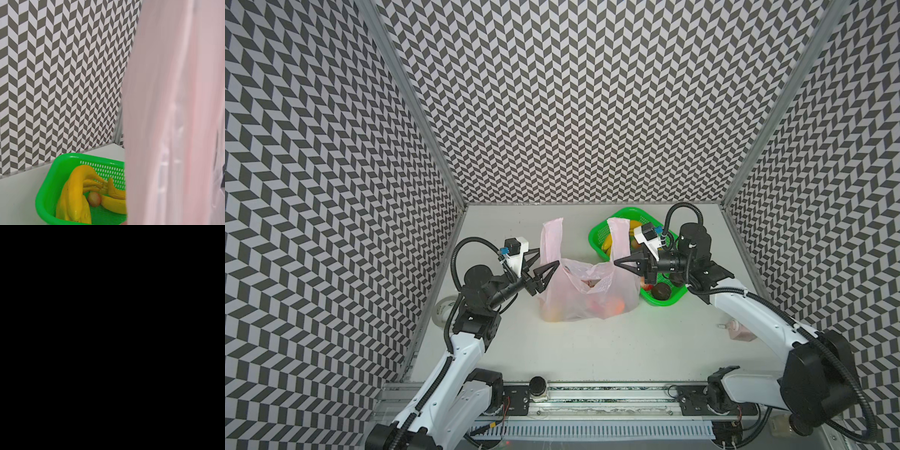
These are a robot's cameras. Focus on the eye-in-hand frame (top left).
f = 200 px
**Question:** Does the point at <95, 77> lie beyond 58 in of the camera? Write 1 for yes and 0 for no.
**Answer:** 0

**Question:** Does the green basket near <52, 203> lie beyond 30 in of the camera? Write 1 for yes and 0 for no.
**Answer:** 0

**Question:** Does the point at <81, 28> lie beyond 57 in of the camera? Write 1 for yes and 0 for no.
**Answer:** 0

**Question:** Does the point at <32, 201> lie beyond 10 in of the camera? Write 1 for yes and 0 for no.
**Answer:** 1

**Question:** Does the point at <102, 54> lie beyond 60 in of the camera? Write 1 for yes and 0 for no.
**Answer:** 0

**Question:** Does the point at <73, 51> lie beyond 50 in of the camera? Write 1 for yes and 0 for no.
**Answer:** 0

